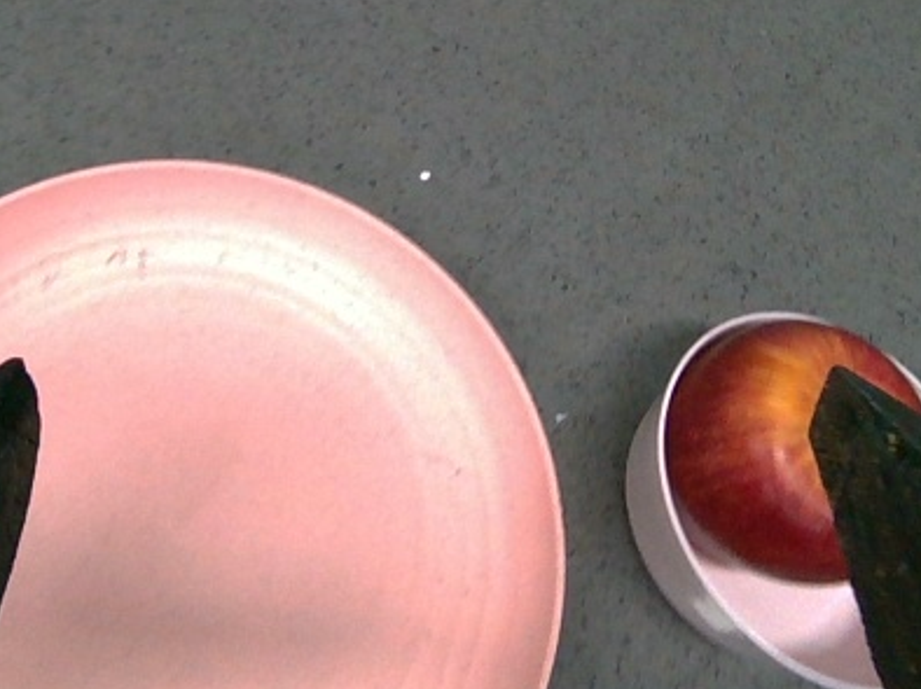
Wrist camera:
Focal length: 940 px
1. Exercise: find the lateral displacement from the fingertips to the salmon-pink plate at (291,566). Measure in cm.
Left: 2.3 cm.
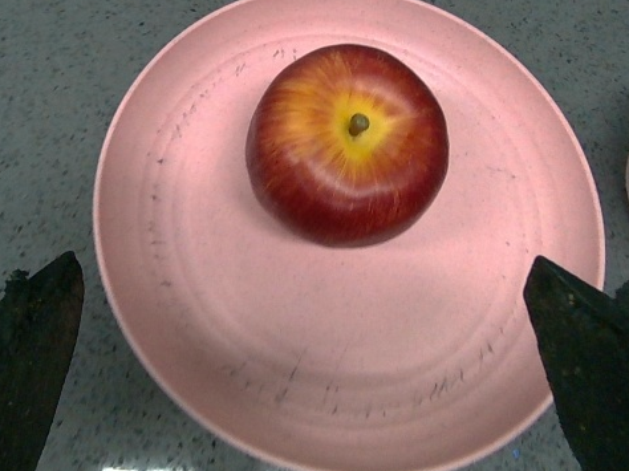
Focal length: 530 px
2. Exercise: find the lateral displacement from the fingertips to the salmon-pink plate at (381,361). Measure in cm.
Right: 4.6 cm.
